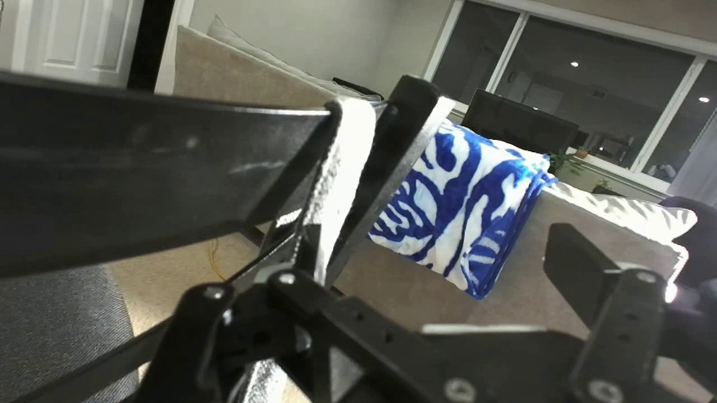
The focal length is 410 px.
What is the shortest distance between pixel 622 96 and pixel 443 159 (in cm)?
365.0

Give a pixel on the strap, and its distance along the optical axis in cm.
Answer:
(342,167), 16.0 cm

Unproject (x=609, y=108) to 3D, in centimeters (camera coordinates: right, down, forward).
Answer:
(236.6, -89.1, 392.1)

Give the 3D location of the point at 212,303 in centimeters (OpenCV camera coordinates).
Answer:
(-3.7, 2.5, 10.3)

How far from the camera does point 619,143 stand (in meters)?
3.912

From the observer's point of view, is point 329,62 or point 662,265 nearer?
point 662,265

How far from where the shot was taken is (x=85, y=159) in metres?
0.087

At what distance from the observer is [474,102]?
359.9 centimetres

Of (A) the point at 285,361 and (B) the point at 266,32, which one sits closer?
(A) the point at 285,361

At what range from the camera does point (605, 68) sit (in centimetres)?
388.6

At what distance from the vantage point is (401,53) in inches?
179.15

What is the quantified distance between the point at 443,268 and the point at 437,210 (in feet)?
0.529

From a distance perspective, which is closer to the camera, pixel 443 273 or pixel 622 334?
pixel 622 334

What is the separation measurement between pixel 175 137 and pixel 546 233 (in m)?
1.111

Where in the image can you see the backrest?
(140, 167)

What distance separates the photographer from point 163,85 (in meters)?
3.064

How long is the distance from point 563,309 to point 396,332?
3.850 feet

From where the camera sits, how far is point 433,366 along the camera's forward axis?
2.93 inches

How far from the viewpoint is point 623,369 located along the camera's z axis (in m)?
0.074
